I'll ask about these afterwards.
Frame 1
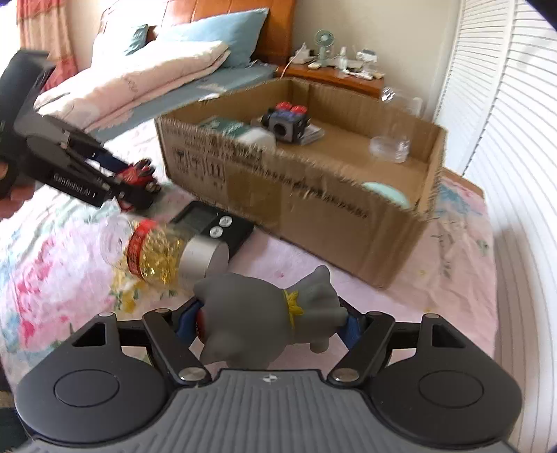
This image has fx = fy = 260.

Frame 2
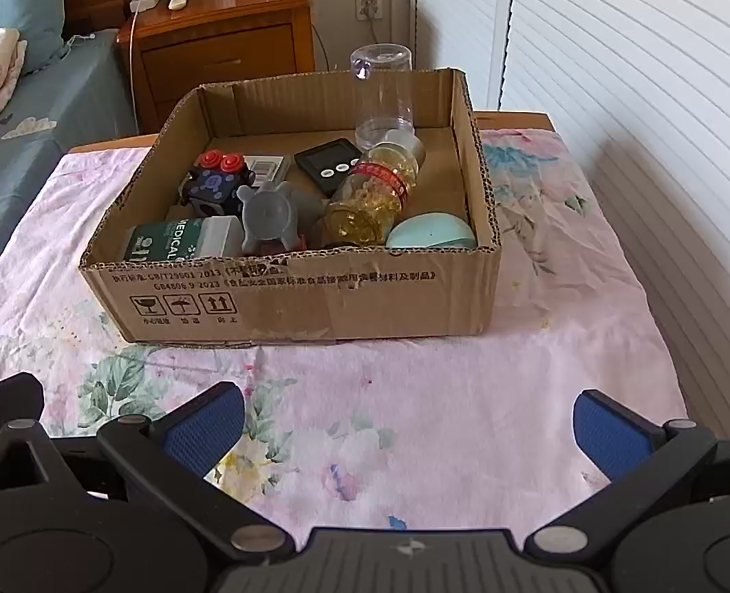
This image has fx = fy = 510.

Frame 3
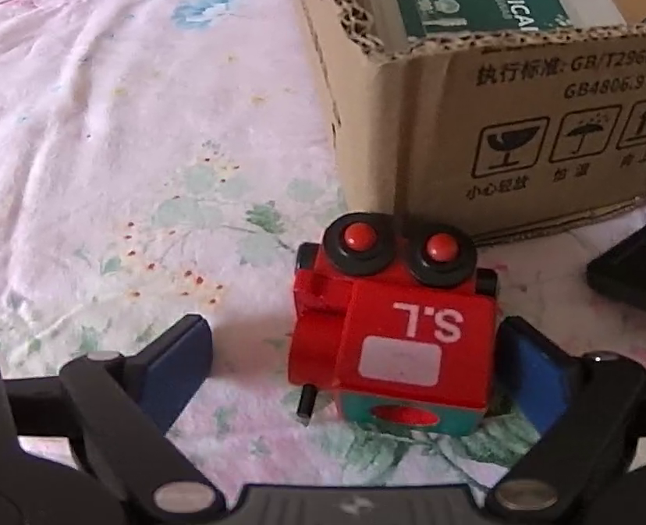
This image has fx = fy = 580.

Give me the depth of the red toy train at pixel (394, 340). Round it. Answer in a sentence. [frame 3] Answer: Its depth is about 13cm.
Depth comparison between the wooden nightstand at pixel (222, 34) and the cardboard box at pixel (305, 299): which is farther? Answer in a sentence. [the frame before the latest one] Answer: I'd go with the wooden nightstand.
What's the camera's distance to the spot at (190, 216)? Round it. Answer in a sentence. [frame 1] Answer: It's 22cm away.
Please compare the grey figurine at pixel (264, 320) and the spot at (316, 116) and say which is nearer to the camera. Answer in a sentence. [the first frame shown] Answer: That's the grey figurine at pixel (264, 320).
